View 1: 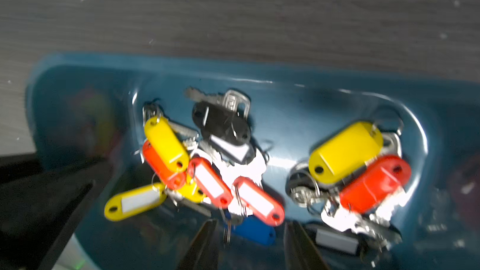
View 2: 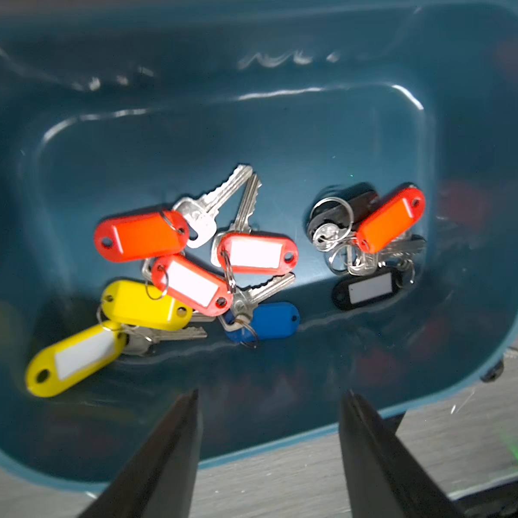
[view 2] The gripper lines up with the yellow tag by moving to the left.
